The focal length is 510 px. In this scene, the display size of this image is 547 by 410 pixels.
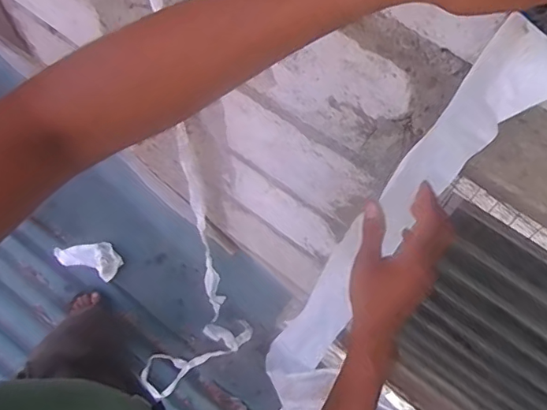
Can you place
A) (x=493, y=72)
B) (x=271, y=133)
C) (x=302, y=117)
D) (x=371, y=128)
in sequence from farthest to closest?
(x=271, y=133)
(x=302, y=117)
(x=371, y=128)
(x=493, y=72)

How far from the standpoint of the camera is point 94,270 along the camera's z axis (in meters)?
1.394

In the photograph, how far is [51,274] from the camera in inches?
54.74

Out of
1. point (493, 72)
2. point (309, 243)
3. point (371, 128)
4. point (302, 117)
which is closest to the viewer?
point (493, 72)

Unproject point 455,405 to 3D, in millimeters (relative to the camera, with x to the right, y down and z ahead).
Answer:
(452, 499, 1261)

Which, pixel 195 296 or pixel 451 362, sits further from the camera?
pixel 195 296

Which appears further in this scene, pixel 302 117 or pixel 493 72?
pixel 302 117

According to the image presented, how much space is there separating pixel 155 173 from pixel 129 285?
34.3 cm

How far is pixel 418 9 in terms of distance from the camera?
0.488 meters

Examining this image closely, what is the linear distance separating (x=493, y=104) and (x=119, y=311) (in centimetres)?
118.7

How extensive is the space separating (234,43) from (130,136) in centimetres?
9.7

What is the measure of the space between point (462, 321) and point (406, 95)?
0.710 metres

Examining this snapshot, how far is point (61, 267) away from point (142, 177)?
13.21 inches

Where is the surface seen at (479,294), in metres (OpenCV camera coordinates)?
(0.431, 0.187, 1.059)

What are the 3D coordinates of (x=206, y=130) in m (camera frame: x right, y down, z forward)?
(-0.133, -0.149, 1.015)

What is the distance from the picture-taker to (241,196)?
1098mm

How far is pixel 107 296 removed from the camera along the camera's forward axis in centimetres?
139.6

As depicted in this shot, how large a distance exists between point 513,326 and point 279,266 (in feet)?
1.870

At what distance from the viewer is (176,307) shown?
57.69 inches

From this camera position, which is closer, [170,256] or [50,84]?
[50,84]

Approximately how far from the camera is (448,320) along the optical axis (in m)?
1.138

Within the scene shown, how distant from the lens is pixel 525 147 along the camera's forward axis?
52.2 cm

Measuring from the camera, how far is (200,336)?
1.439 meters
